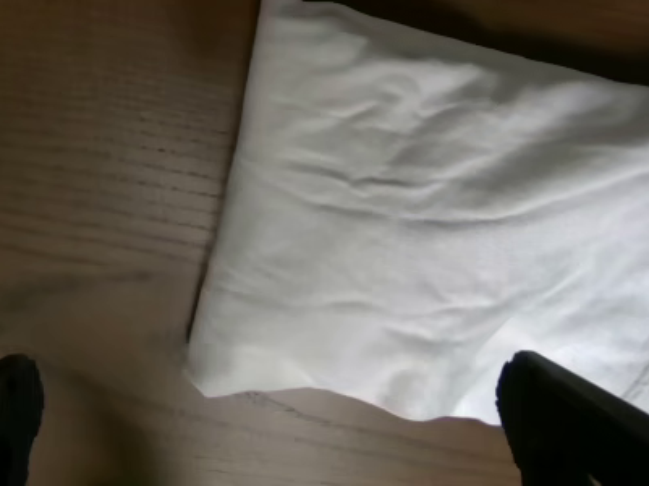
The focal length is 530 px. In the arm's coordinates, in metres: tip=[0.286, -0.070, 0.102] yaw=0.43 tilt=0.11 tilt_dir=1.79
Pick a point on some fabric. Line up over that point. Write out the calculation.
Fabric: at (492, 204)
Going straight down, the gripper lands at: (264, 204)
Offset right in the picture ≈ 0.073 m
Offset up in the picture ≈ 0.005 m
Picture right, in the arm's axes = (cos(yaw), sin(yaw)) = (cos(0.43), sin(0.43)) = (0.909, 0.417)
Picture up, in the arm's axes = (-sin(yaw), cos(yaw)) = (-0.417, 0.909)
Move = offset right * picture right + offset up * picture up = 0.073 * (0.909, 0.417) + 0.005 * (-0.417, 0.909) = (0.064, 0.035) m
Goal = tip + move = (0.286, -0.070) + (0.064, 0.035) = (0.350, -0.035) m
Distance to move = sqrt(0.064^2 + 0.035^2) = 0.073 m
Already lined up (within 0.02 m)? 0.073 >= 0.02, so no
